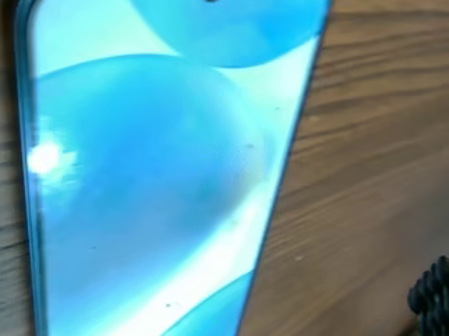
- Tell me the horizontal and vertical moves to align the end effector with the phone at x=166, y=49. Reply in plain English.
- Lining the jaws up with the phone at x=166, y=49 requires a translation of 1 mm left and 47 mm up.
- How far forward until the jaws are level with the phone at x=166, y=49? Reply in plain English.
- Moving straight along its axis, the tool tip reaches the level of the phone at x=166, y=49 after 14 mm.
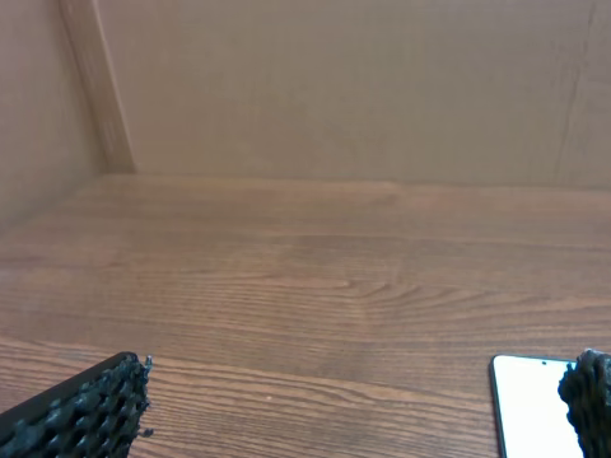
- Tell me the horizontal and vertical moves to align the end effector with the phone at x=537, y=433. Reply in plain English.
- Lining the jaws up with the phone at x=537, y=433 requires a translation of 122 mm right and 157 mm down.
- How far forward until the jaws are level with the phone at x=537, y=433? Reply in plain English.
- Moving straight along its axis, the tool tip reaches the level of the phone at x=537, y=433 after 106 mm.
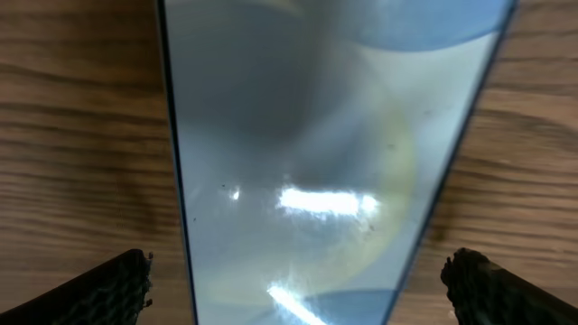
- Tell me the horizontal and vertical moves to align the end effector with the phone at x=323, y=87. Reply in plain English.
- Lining the jaws up with the phone at x=323, y=87 requires a translation of 10 mm right and 56 mm up.
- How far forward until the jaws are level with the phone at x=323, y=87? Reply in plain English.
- Moving straight along its axis, the tool tip reaches the level of the phone at x=323, y=87 after 9 mm.
